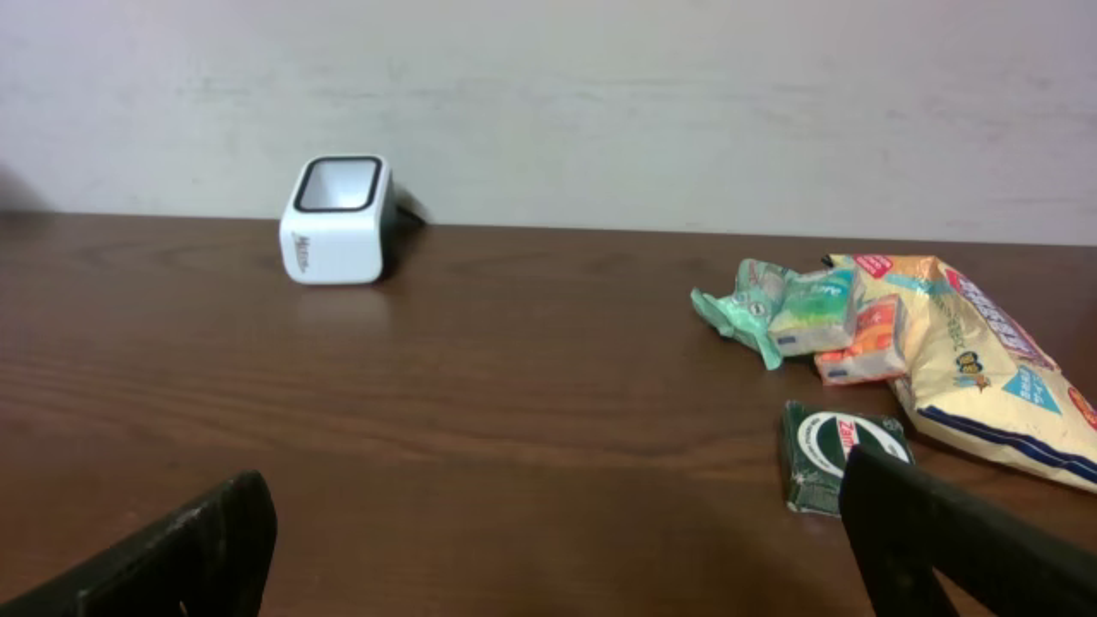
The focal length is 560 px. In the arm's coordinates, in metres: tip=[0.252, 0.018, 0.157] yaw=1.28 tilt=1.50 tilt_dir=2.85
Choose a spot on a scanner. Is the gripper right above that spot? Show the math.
Scanner: pixel (336, 221)
Where the gripper would land: below the picture
Gap right in the picture ≈ -0.182 m
Gap up in the picture ≈ 0.387 m
Picture right, in the arm's axes = (cos(yaw), sin(yaw)) = (cos(1.28), sin(1.28)) = (0.287, 0.958)
Picture up, in the arm's axes = (-sin(yaw), cos(yaw)) = (-0.958, 0.287)
Move = gap right · picture right + gap up · picture up = -0.182 · (0.287, 0.958) + 0.387 · (-0.958, 0.287) = (-0.423, -0.063) m
New position = tip + move = (0.252, 0.018) + (-0.423, -0.063) = (-0.171, -0.045) m
Distance to move = √((-0.423)² + (-0.063)²) = 0.428 m
Lined up (within 0.02 m)? 0.428 ≥ 0.02, so no
